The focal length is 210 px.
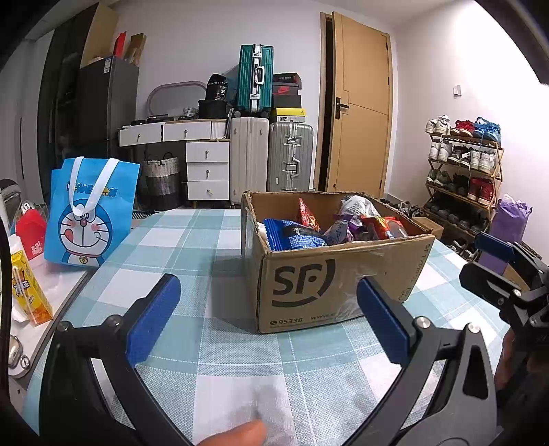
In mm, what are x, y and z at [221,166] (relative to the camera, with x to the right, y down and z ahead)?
(-383, -396, 1666)

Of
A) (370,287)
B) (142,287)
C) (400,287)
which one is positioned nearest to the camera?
(370,287)

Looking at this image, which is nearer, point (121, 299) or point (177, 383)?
point (177, 383)

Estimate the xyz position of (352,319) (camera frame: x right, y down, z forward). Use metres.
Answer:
(0.102, 0.126, 0.220)

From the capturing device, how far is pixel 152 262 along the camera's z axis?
302 millimetres

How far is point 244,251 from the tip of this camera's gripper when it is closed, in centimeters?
17.1

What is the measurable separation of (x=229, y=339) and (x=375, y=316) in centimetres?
16.6

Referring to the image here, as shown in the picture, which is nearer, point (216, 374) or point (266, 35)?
point (216, 374)

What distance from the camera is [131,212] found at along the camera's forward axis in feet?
1.359

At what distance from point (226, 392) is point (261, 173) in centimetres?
164.8

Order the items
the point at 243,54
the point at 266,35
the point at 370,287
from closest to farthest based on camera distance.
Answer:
the point at 370,287
the point at 243,54
the point at 266,35

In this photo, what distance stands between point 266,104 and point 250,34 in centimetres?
100.1

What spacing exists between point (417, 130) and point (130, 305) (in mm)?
2669

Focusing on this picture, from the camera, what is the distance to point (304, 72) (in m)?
1.853

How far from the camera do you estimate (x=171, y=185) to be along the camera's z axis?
1703mm

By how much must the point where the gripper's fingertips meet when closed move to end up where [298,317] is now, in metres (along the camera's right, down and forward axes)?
(0.031, 0.069, 0.065)

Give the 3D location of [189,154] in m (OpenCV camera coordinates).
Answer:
(-0.640, -0.495, 1.594)

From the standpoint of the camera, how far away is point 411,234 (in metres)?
0.230

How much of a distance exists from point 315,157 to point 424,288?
2127 millimetres

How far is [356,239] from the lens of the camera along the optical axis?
235mm

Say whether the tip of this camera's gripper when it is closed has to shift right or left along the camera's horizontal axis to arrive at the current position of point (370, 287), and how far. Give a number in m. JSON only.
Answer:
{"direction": "right", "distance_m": 0.049}

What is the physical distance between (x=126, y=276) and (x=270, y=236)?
236mm

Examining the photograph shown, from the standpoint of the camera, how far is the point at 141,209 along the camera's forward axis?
5.647 ft

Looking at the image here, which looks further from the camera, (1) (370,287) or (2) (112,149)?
(2) (112,149)

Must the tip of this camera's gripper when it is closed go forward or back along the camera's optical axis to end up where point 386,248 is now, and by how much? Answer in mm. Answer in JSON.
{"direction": "forward", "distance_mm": 48}

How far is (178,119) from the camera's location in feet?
5.087

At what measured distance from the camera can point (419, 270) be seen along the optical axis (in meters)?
0.208
